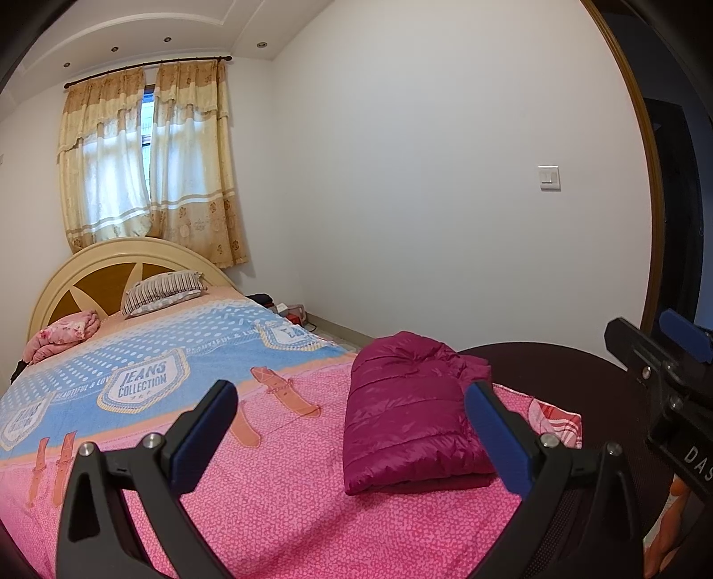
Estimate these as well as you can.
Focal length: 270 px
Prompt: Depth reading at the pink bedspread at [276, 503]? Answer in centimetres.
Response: 30.4 cm

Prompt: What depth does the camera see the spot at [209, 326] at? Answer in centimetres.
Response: 100.6 cm

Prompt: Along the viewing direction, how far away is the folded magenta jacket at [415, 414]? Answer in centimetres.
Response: 36.1 cm

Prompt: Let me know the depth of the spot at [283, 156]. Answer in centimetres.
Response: 207.8 cm

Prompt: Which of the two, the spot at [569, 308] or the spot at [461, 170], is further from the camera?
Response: the spot at [461, 170]

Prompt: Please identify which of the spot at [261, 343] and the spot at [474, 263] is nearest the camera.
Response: the spot at [261, 343]

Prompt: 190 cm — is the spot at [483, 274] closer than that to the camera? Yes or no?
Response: yes

